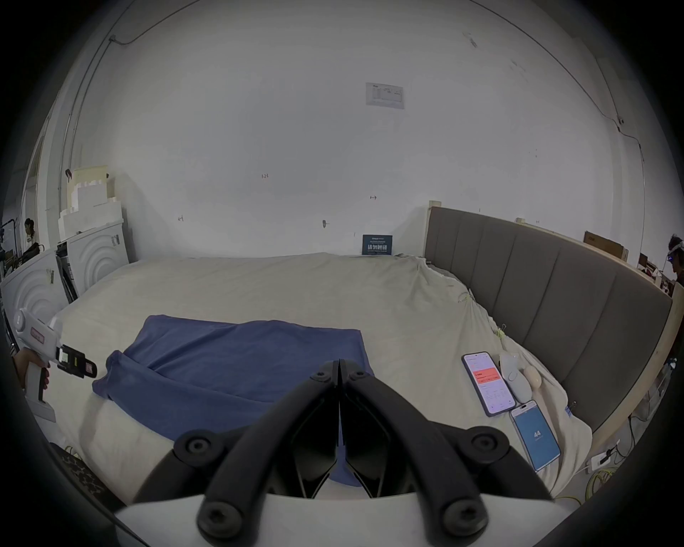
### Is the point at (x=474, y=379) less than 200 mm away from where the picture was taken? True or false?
false

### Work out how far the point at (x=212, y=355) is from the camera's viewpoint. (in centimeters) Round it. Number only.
38

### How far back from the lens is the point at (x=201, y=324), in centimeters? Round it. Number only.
47

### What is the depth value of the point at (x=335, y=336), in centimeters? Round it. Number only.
45

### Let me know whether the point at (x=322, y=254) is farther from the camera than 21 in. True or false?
true

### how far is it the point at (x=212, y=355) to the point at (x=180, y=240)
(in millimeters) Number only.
1150

